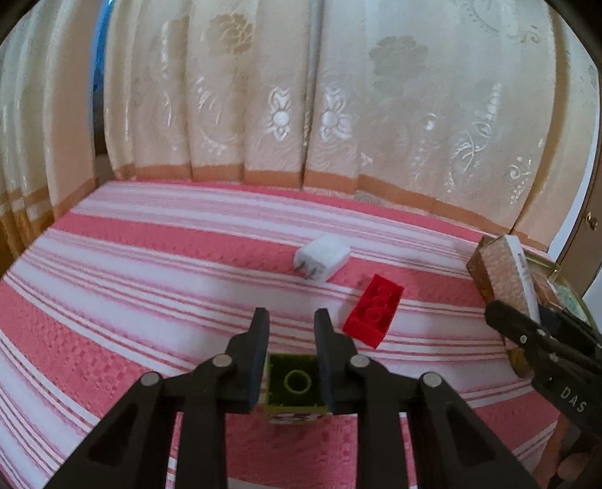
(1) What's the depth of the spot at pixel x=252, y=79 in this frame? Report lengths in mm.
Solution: about 276 mm
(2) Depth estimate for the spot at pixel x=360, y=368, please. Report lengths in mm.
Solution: about 72 mm
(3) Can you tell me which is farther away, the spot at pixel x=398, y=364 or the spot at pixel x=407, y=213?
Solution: the spot at pixel x=407, y=213
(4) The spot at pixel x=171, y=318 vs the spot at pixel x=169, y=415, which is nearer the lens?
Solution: the spot at pixel x=169, y=415
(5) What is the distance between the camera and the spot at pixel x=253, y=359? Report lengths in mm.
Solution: about 78 mm
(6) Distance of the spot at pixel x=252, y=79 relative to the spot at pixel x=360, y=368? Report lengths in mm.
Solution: about 354 mm
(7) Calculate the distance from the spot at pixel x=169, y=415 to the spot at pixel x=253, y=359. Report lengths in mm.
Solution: about 38 mm
